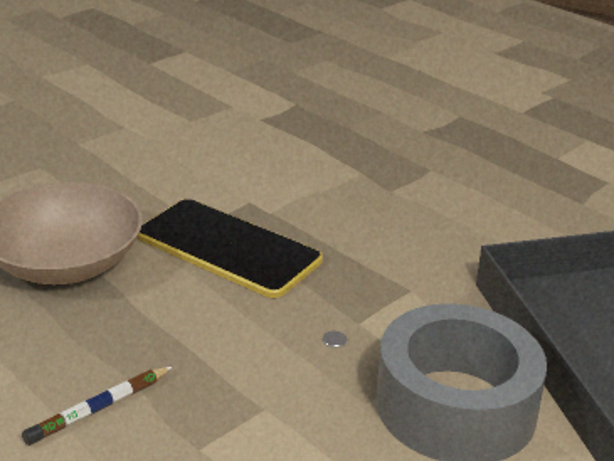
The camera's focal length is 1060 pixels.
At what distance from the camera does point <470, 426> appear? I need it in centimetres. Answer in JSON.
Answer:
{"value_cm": 70.4}
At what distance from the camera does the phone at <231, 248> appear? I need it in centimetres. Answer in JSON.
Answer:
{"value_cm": 91.4}
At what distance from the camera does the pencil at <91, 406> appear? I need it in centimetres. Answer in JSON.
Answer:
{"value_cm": 73.9}
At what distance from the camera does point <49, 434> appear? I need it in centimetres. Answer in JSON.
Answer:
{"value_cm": 72.4}
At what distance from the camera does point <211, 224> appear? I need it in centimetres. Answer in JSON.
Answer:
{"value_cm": 94.4}
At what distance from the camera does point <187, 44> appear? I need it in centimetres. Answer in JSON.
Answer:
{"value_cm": 131.2}
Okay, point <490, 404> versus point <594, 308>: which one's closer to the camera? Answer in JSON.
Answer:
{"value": "point <490, 404>"}
